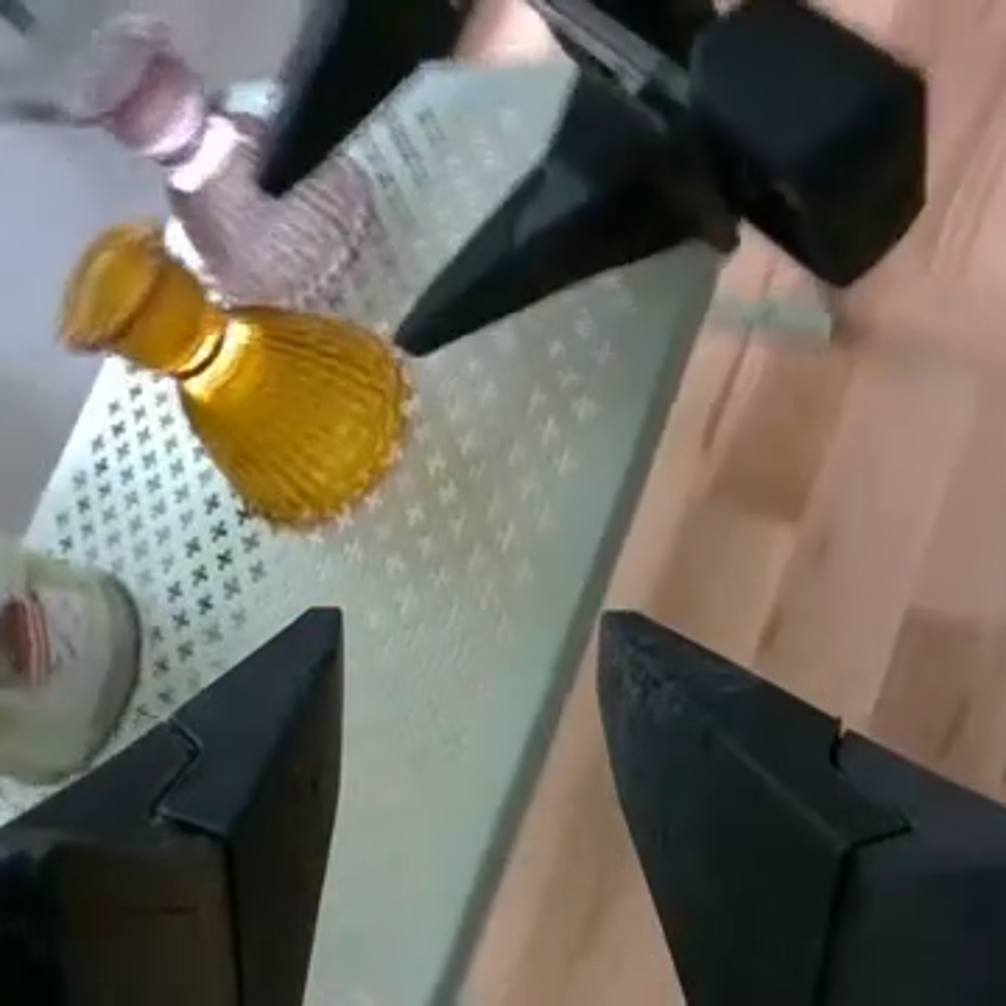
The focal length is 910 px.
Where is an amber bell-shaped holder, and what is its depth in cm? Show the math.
Pixel: (292, 378)
Endpoints: (66, 300), (393, 463)
Apparent size = √((393 - 66)² + (463 - 300)²) = 365 px
Real size ≈ 10.2 cm
Depth = focal length × real size / apparent size = 910 × 10.2 / 365 = 25.4 cm
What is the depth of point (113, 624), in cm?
29.6
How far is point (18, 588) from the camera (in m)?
0.267
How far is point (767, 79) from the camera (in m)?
0.155
